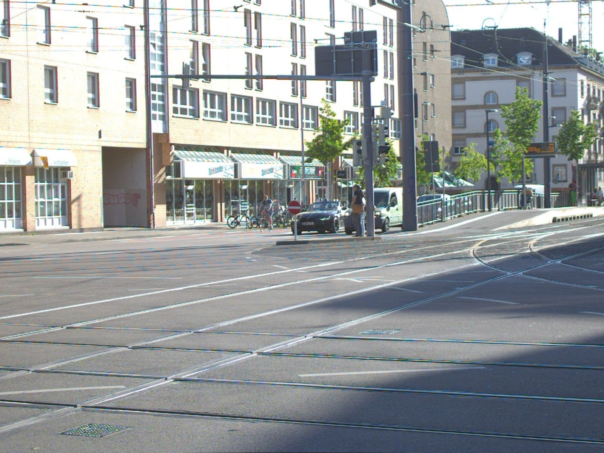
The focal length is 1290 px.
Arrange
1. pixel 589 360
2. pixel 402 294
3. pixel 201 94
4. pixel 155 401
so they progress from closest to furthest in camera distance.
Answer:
pixel 155 401 → pixel 589 360 → pixel 402 294 → pixel 201 94

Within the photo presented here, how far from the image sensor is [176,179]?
73438 mm

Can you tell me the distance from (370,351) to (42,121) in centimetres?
4999

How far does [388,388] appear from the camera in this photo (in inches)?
374

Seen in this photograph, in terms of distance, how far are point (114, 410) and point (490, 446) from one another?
2.59 meters

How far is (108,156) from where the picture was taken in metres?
65.2

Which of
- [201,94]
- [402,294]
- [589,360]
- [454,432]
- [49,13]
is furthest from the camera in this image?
[201,94]

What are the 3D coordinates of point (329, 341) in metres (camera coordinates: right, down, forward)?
(0.26, 1.09, 12.26)

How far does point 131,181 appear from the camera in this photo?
7097 cm

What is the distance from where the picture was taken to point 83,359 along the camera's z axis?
11.1 m

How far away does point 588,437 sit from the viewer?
24.9 ft

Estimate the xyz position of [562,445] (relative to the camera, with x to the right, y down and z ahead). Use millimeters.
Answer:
(1480, 1234, 7377)

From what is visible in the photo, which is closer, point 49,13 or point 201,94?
point 49,13

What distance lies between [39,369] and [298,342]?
9.17 feet

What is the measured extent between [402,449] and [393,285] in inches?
457

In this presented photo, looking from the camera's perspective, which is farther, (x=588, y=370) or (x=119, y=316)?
(x=119, y=316)

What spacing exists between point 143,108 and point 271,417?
61187mm

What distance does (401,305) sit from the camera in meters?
15.9

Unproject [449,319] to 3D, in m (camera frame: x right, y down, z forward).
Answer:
(1.61, 1.02, 14.16)

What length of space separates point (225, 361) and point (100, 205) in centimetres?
5449

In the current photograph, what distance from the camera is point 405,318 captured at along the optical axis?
47.2 feet

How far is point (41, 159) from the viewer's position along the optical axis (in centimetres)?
5960
